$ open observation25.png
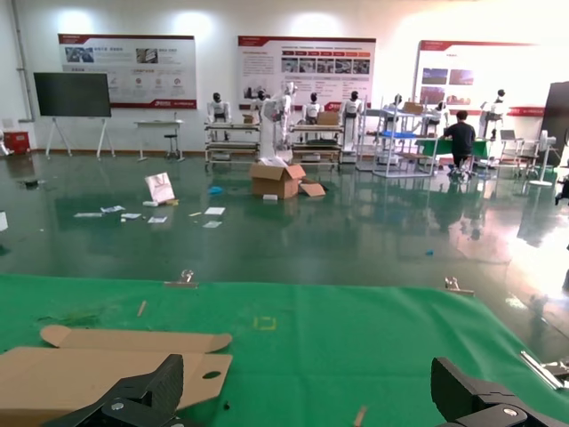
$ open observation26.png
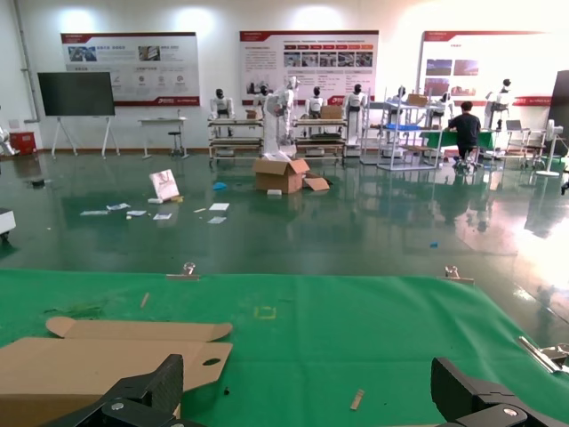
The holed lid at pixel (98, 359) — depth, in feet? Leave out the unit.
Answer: 1.6
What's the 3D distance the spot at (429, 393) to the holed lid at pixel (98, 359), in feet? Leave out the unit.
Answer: 1.5
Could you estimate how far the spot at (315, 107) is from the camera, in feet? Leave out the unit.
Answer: 20.7
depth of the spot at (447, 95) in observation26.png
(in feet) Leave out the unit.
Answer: 19.5
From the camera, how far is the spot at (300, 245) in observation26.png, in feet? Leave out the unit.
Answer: 10.4
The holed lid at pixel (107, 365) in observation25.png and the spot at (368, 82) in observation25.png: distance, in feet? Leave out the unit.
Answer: 21.2
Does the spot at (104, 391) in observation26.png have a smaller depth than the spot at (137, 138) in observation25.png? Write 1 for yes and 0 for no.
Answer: 1
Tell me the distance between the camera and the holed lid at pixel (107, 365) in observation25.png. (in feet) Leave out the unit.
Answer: 1.6
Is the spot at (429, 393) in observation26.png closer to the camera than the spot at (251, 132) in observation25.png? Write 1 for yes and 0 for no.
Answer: 1
